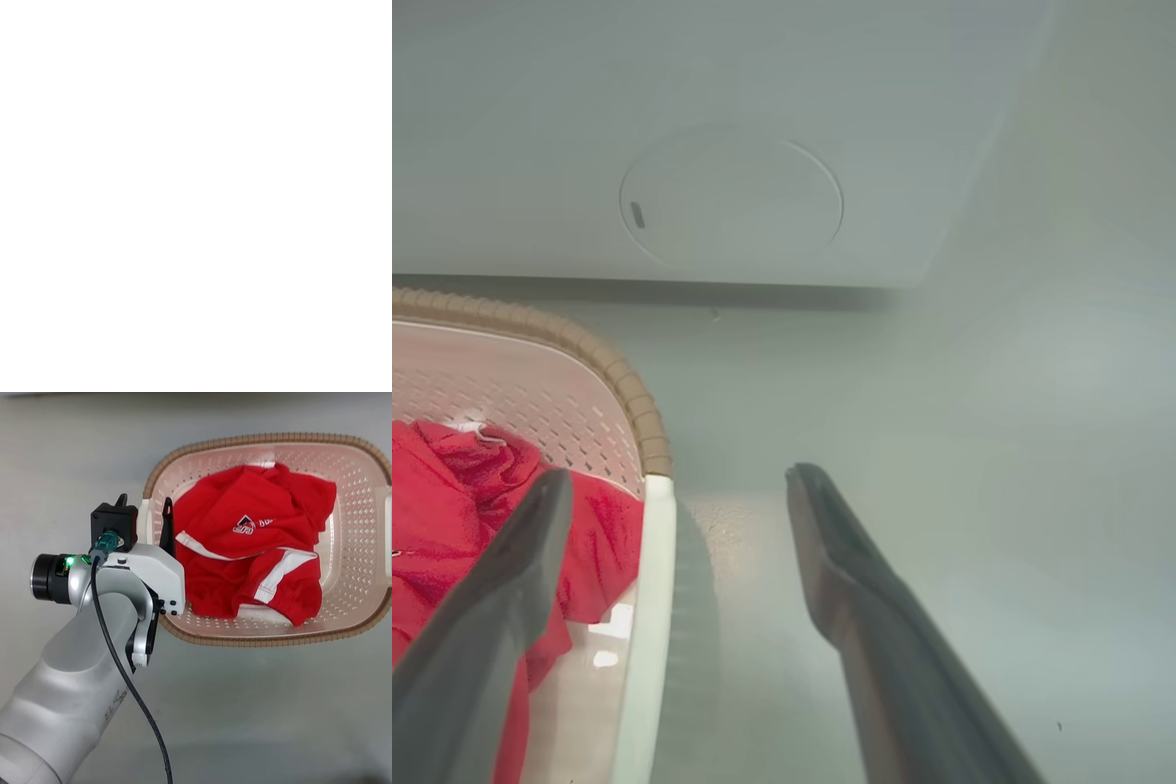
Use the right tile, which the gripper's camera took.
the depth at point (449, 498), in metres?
Close to 0.199 m.
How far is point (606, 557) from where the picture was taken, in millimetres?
Point (606, 557) sits about 218 mm away.
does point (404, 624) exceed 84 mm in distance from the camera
Yep.
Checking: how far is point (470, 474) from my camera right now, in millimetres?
Somewhere near 217 mm.
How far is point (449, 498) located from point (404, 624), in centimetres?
It's about 5.2 cm.
